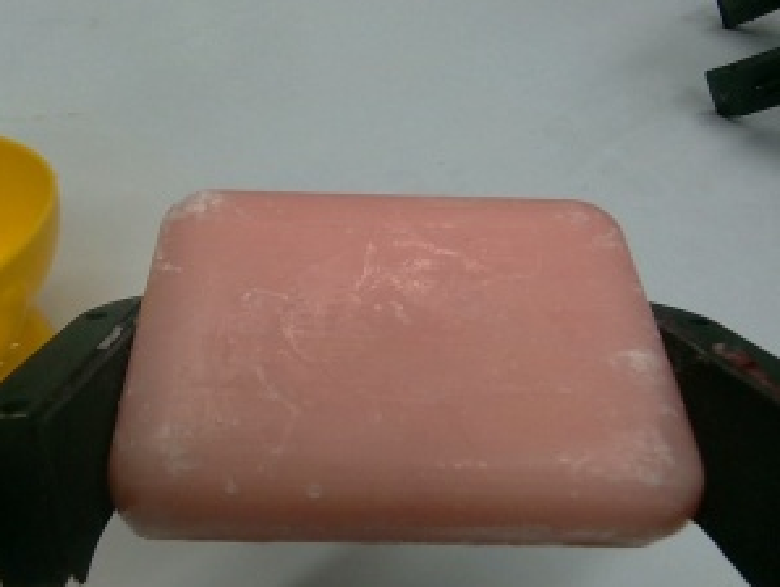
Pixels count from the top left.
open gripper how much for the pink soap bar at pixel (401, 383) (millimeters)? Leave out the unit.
50

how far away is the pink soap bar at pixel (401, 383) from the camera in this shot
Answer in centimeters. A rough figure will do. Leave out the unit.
7

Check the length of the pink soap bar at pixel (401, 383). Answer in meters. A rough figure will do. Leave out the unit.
0.07

